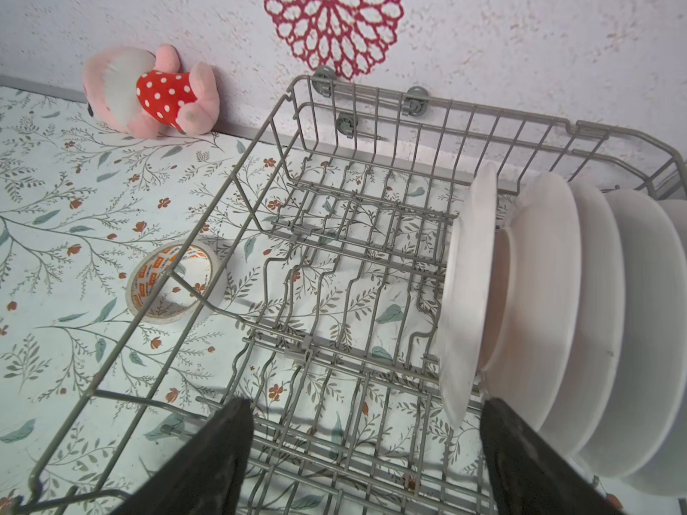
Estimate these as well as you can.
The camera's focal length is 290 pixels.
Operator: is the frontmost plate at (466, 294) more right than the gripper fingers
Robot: yes
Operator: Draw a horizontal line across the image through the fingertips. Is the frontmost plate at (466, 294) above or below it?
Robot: The frontmost plate at (466, 294) appears above the fingertips in the image.
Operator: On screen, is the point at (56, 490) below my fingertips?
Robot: Yes.
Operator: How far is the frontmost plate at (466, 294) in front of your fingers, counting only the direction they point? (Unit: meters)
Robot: The frontmost plate at (466, 294): 0.06 meters.
